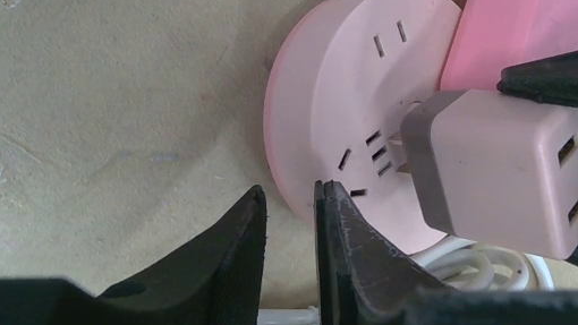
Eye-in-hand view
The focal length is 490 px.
how far the round pink socket hub seen at <346, 94> from gripper fingers
Measure in centimeters. Just the number.
3.5
